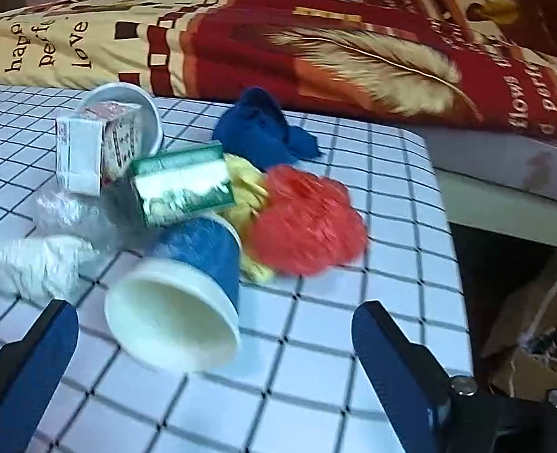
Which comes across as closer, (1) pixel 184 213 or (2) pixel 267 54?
(1) pixel 184 213

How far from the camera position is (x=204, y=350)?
0.205m

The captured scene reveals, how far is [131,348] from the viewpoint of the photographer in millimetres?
196

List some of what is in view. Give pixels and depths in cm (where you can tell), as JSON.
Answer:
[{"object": "cardboard box", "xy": [549, 331]}, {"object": "red mesh ball", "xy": [305, 223]}, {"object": "blue cup", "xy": [185, 300], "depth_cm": 18.1}]

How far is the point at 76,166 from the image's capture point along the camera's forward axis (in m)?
0.221

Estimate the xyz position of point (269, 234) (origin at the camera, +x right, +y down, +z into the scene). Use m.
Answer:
(-0.006, 0.005, 0.246)

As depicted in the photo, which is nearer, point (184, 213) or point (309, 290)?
point (184, 213)

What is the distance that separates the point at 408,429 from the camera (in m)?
0.076

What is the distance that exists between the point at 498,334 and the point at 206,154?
80.1 cm

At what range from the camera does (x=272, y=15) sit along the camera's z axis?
0.651 meters

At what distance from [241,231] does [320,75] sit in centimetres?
34.0

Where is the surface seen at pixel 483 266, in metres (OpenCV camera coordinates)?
(0.581, 0.119, 0.954)

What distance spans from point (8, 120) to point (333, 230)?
50.8 centimetres

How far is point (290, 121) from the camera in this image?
0.496m

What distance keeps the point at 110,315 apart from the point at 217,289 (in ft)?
0.198

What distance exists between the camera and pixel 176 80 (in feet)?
1.792

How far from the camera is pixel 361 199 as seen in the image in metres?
0.361

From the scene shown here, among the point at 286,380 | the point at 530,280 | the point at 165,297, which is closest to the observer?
the point at 165,297
